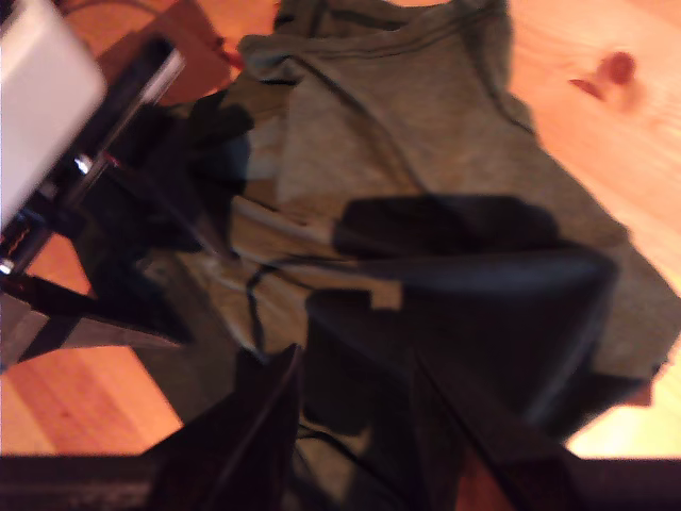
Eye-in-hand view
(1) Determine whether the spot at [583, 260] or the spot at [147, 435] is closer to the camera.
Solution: Comparing the spot at [583, 260] and the spot at [147, 435], the smaller distance from the camera belongs to the spot at [583, 260].
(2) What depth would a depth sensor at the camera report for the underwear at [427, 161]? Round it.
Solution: The underwear at [427, 161] appears at a camera distance of 23cm.
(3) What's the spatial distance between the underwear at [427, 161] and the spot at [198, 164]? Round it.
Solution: The spot at [198, 164] lies at a distance from the underwear at [427, 161] of about 12cm.
